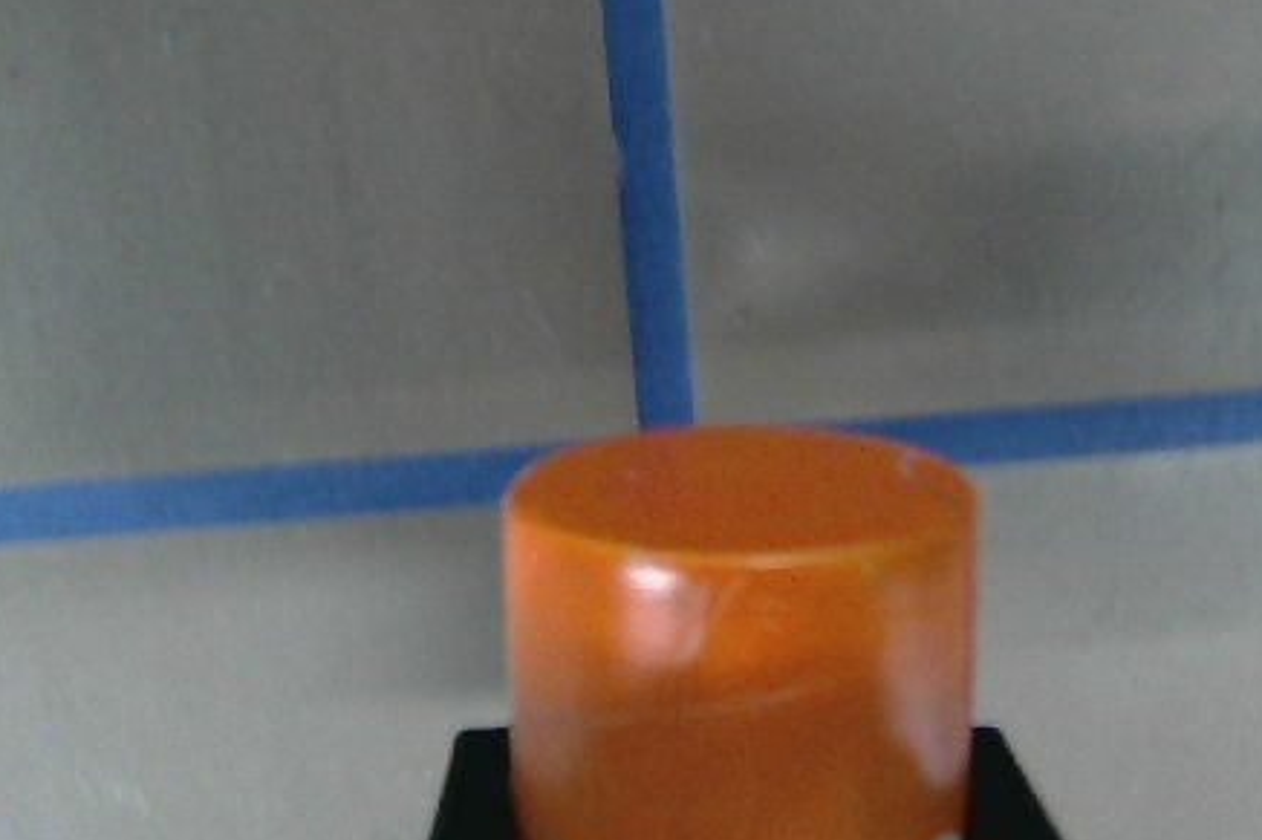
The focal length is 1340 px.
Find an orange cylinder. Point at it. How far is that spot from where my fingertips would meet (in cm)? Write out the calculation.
Where the fingertips would meet: pixel (740, 793), depth ≈ 16.0 cm
Orange cylinder: pixel (740, 604), depth ≈ 12.5 cm
Forward = object depth − fingertip depth = 12.5 − 16.0 = -3.5 cm
Right of the fingertips ≈ -0.3 cm
Down from the fingertips ≈ -3.1 cm
Distance = √(forward² + right² + down²) = √((-3.5)² + (-0.3)² + (-3.1)²) = 4.7 cm
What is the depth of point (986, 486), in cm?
23.3
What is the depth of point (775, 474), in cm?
14.6
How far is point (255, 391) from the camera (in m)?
0.226
